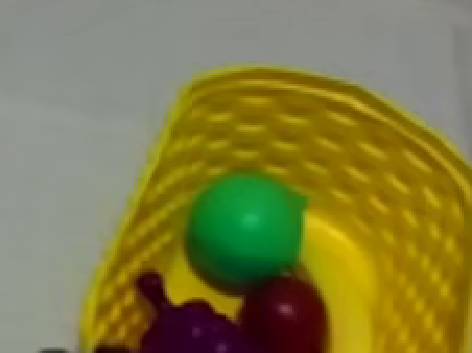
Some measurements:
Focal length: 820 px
To push the yellow curved toy banana seen at x=356, y=324 aside, should the gripper travel along the right or left part of the frame?
Answer:
right
Discarding the one that sits lower in the picture, which of the round green toy fruit seen at x=245, y=228 or the yellow curved toy banana seen at x=356, y=324 is kept?
Answer:
the round green toy fruit
To reach the yellow curved toy banana seen at x=356, y=324 starting at the round green toy fruit seen at x=245, y=228, which would be the wrong way to move in the image, right or left?
Answer:
left
To drag the yellow lattice plastic basket seen at x=427, y=243 toward the centre of the photo, which way should it be pulled, right or left?
Answer:
left
